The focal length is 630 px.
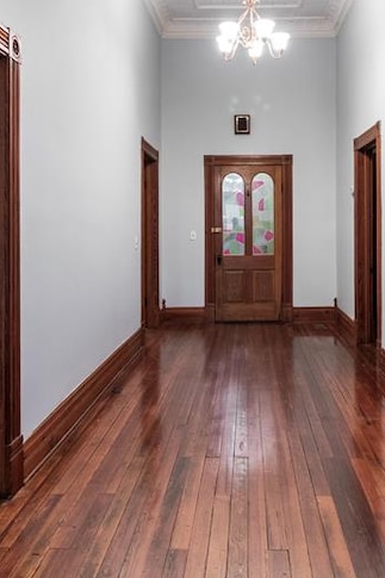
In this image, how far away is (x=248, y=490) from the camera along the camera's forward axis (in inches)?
123

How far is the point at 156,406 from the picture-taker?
4.58m

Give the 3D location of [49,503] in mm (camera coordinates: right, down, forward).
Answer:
(-653, 985, 3064)

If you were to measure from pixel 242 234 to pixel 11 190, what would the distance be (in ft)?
17.5

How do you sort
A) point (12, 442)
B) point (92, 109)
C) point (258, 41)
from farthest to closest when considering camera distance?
point (258, 41) → point (92, 109) → point (12, 442)

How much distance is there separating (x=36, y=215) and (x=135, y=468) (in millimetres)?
1452

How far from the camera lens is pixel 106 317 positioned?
5050 millimetres

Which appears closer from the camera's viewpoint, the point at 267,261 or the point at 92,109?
the point at 92,109

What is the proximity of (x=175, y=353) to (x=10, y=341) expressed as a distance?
3.44m

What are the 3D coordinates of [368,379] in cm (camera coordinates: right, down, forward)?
(148, 75, 521)

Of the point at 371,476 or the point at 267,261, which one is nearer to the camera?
the point at 371,476

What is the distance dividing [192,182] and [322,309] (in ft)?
7.76

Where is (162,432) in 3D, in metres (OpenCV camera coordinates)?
(-0.18, 0.89, 4.04)

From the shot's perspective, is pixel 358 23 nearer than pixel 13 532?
No

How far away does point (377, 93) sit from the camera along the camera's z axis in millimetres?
5503

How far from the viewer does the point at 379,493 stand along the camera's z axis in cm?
304

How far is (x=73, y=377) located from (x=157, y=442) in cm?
73

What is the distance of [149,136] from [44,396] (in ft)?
13.8

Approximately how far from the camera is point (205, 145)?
8047mm

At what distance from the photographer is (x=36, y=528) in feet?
9.28

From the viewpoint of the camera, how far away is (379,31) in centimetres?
528

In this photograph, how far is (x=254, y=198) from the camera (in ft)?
26.6

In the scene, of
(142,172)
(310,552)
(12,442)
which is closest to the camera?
(310,552)
